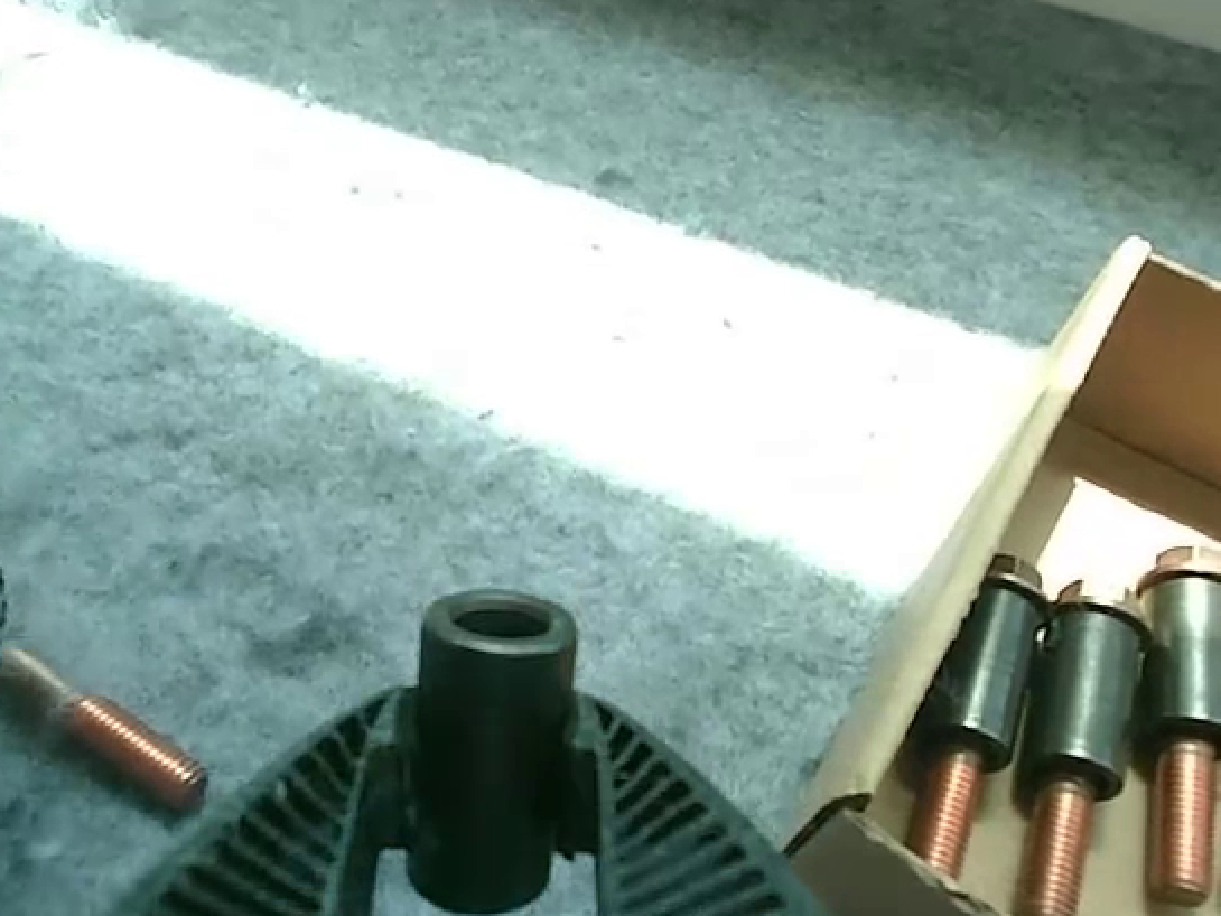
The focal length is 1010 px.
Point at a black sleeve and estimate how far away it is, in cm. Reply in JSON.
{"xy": [498, 742], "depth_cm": 11.7}
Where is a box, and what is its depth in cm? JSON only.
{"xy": [1132, 352], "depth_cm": 23.5}
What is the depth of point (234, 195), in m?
0.284
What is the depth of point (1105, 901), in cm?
18.8
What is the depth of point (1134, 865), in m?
0.192
